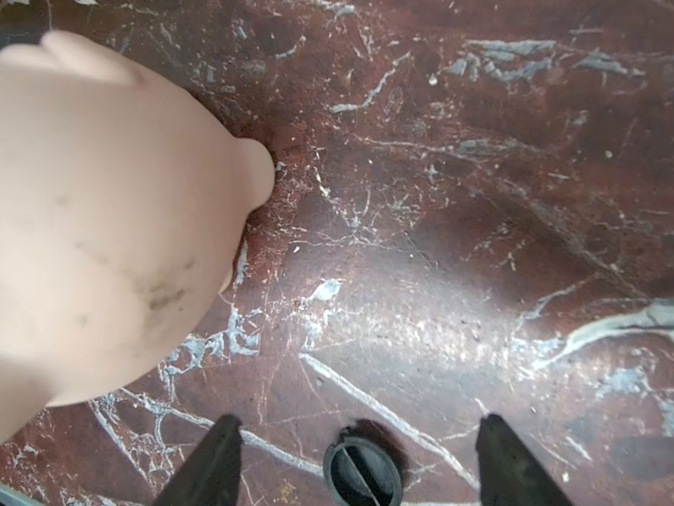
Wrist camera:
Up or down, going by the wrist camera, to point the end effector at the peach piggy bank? up
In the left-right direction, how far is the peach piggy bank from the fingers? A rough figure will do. 8 cm to the left
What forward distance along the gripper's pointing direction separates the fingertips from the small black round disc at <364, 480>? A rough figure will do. ~5 cm
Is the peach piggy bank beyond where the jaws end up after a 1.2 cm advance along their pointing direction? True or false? true
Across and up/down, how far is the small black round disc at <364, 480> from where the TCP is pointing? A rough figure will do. 0 cm to the right, 9 cm down
